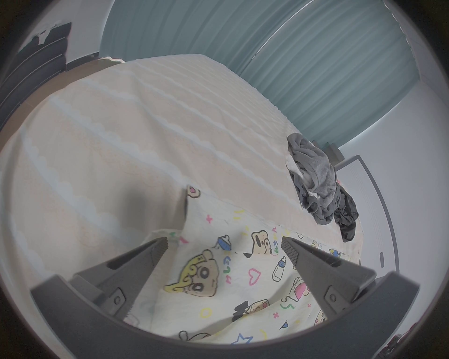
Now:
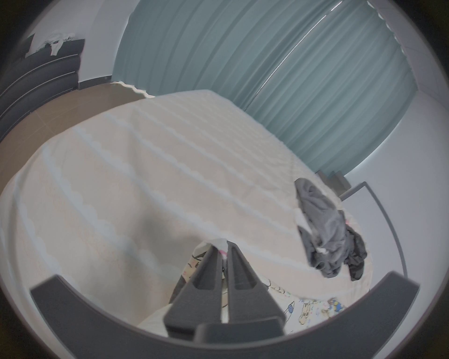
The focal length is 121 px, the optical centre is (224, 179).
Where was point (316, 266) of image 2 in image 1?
[309, 208]
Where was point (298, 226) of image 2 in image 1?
[290, 170]
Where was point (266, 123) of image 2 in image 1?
[261, 90]
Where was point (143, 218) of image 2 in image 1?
[148, 130]
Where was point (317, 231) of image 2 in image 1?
[309, 175]
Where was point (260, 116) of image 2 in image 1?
[255, 82]
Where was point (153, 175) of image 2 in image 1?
[156, 105]
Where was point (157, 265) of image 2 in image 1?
[158, 163]
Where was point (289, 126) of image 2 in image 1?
[284, 93]
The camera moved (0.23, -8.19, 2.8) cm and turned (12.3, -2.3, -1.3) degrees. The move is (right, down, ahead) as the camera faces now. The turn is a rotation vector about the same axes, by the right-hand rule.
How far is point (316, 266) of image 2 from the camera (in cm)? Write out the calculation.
In image 1: (309, 208)
Lens distortion: too large to triangulate
Depth ≈ 22.9 cm
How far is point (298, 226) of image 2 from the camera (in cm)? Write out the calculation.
In image 1: (290, 170)
Lens distortion: too large to triangulate
Depth ≈ 29.0 cm
